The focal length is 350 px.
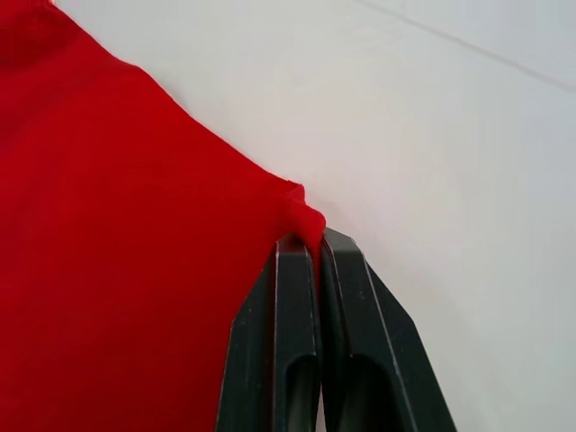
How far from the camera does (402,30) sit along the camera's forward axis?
18.4 cm

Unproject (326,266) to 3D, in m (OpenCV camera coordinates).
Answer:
(0.008, 0.011, 0.072)

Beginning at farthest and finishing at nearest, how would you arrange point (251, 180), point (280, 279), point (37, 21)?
point (37, 21) > point (251, 180) > point (280, 279)

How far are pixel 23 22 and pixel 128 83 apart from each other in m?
0.068

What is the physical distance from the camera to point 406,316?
62mm

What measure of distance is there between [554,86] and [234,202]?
15.8 centimetres

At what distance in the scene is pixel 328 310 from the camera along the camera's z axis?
0.214ft

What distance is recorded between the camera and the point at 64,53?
0.161 metres

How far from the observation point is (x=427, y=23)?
0.185 meters

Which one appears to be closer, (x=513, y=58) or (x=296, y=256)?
(x=296, y=256)

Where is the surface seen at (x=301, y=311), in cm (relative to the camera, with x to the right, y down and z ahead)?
(0.2, 1.7, 6.1)

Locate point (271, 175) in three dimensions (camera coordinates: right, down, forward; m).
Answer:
(-0.006, -0.013, 0.121)

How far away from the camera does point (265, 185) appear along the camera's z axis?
11.7 centimetres

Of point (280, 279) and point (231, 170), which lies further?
point (231, 170)

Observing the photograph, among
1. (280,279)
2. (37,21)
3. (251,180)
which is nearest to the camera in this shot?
(280,279)

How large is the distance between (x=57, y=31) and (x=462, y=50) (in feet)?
0.646

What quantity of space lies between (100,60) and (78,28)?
28 mm

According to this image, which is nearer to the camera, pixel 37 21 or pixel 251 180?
pixel 251 180

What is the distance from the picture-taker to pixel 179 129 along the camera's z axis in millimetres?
135

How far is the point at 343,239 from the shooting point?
77 mm

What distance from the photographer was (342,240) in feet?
0.251
